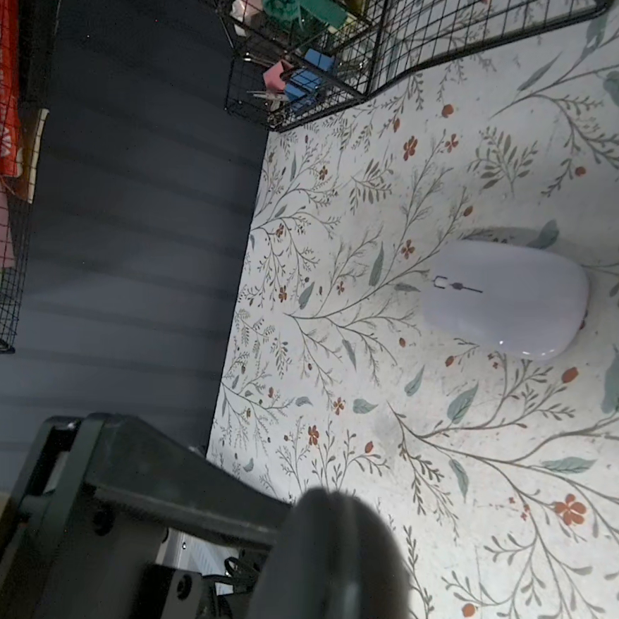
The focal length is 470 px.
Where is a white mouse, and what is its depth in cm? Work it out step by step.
Location: (505, 297)
Edge pixels: (429, 278), (583, 316)
Apparent size = √((583 − 429)² + (316 − 278)²) = 159 px
True size ≈ 9.8 cm
Distance from the camera = focal length × true size / apparent size = 470 × 9.8 / 159 = 29.0 cm
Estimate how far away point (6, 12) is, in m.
0.366
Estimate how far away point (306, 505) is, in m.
0.074
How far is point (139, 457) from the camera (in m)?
0.124
